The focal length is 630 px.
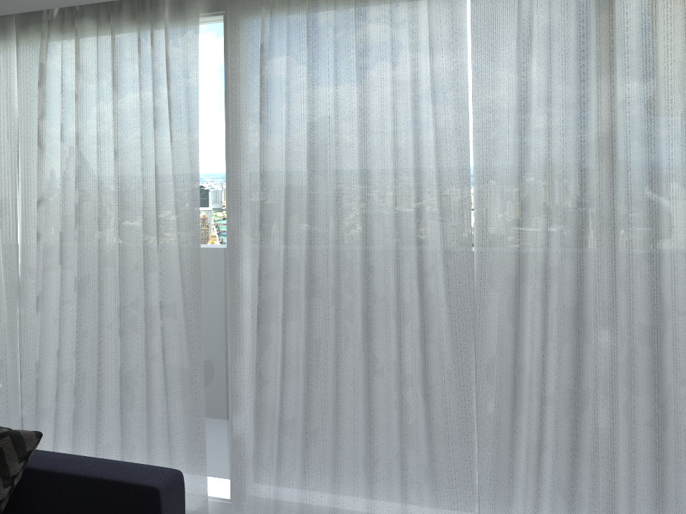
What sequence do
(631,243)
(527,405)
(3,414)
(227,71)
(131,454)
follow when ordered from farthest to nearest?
1. (3,414)
2. (131,454)
3. (227,71)
4. (527,405)
5. (631,243)

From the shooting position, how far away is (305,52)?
9.15ft

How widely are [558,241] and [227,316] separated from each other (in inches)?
63.1

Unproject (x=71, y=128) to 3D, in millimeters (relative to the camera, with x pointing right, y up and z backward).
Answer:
(-1424, 673, -3252)

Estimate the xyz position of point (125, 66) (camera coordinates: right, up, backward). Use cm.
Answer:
(-109, 95, -308)

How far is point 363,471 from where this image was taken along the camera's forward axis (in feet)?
9.30

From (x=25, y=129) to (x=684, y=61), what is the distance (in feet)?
10.3

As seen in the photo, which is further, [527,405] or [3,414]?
[3,414]

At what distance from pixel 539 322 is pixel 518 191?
53 centimetres

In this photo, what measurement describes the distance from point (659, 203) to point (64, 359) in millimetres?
2917

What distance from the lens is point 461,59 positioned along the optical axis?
2.54m

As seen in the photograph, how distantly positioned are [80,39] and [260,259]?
151cm

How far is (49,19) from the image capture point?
3.18 m

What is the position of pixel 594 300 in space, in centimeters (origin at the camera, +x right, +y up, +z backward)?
(98, -17, -250)

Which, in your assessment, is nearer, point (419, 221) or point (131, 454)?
point (419, 221)

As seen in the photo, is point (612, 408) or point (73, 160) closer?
point (612, 408)

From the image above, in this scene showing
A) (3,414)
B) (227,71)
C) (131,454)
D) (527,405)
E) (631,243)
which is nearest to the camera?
(631,243)

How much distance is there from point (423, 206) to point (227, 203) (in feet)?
3.30

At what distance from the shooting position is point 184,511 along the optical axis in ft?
8.58

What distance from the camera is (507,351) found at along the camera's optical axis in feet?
8.55

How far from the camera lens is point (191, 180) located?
9.93 ft

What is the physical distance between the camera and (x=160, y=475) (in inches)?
101

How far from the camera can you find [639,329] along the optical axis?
97.1 inches
